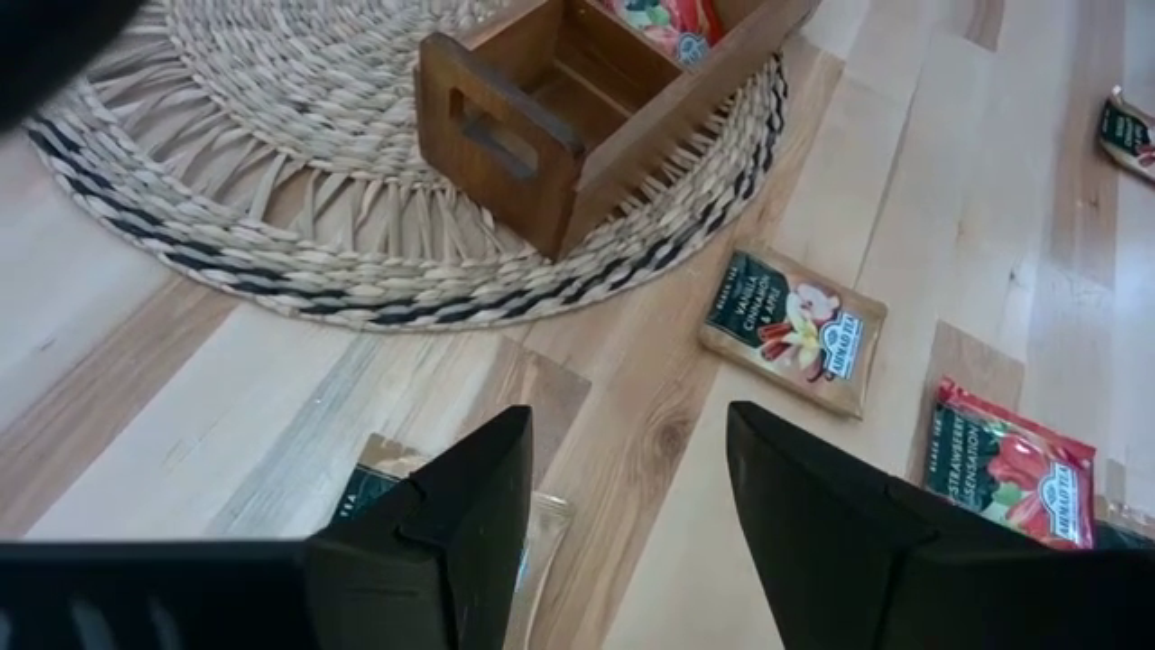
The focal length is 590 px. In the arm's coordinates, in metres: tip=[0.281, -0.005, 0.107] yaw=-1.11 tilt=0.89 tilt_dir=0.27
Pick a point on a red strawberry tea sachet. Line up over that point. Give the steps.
Red strawberry tea sachet: at (1007, 470)
Spot straight below the gripper: (539, 536)
Offset right in the image ≈ 0.196 m
Offset up in the image ≈ 0.032 m
Image right, in the arm's axes = (cos(yaw), sin(yaw)) = (cos(-1.11), sin(-1.11)) = (0.445, -0.896)
Image up, in the arm's axes = (-sin(yaw), cos(yaw)) = (0.896, 0.445)
Move = offset right × image right + offset up × image up = 0.196 × (0.445, -0.896) + 0.032 × (0.896, 0.445) = (0.116, -0.161) m
New position = tip + move = (0.281, -0.005) + (0.116, -0.161) = (0.397, -0.166) m
Length of the move = √(0.116² + (-0.161)²) = 0.198 m
Lined up before moving (within 0.02 m)? 0.198 ≥ 0.02, so no
